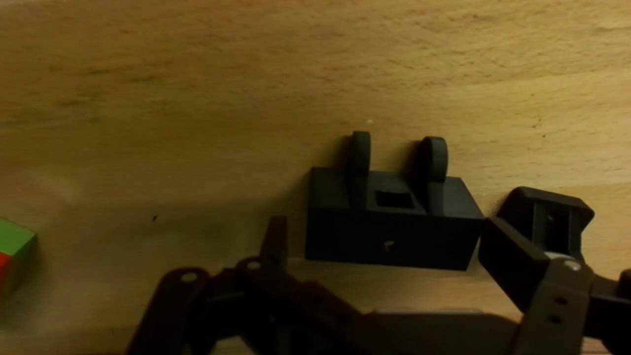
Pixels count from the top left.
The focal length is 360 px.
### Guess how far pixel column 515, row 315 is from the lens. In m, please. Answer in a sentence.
Pixel column 515, row 315 lies at roughly 0.233 m from the camera.

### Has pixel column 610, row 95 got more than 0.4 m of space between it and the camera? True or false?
False

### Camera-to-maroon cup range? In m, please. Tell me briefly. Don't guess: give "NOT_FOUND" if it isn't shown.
NOT_FOUND

